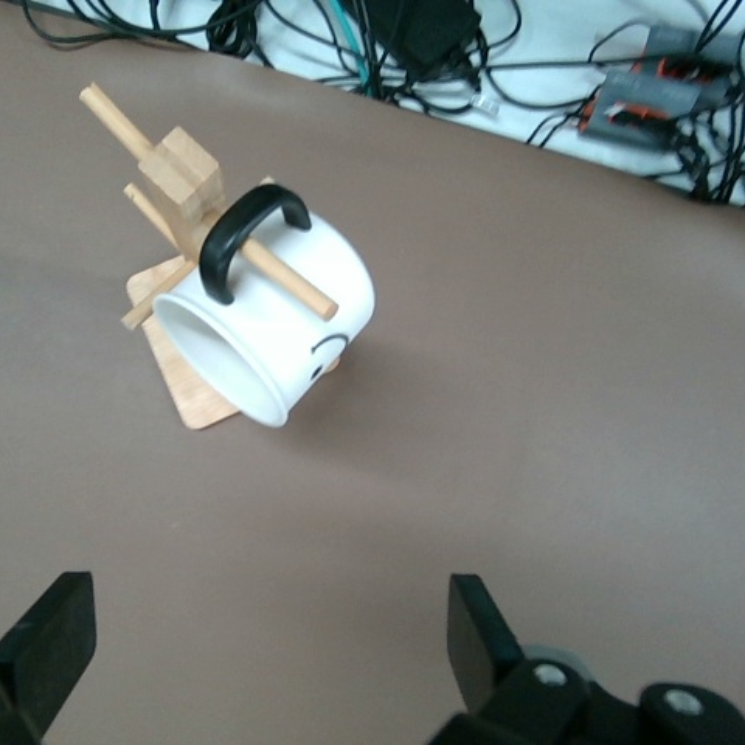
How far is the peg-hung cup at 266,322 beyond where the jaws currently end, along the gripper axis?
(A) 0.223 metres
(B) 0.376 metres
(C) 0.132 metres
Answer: (C)
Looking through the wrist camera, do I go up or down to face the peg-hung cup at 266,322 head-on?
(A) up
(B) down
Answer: (A)
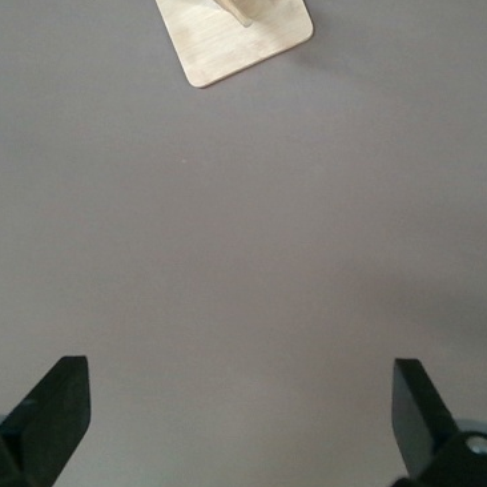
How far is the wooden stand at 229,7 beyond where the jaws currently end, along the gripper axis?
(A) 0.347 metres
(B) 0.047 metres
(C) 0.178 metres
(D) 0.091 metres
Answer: (A)
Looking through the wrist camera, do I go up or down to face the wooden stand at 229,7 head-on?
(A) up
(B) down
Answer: (A)
